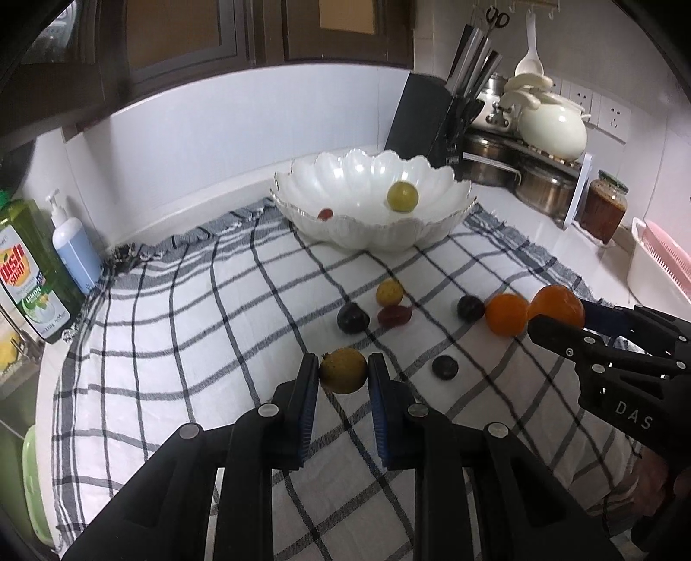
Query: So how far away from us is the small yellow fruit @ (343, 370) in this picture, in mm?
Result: Close to 115 mm.
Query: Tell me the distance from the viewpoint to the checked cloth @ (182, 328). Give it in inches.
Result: I'd estimate 9.7 in.
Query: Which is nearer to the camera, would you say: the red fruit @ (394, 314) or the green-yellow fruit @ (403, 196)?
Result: Looks like the red fruit.
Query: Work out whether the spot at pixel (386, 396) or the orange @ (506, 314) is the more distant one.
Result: The more distant is the orange @ (506, 314).
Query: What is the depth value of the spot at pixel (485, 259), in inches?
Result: 12.4 in.
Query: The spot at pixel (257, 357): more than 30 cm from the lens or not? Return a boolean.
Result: False
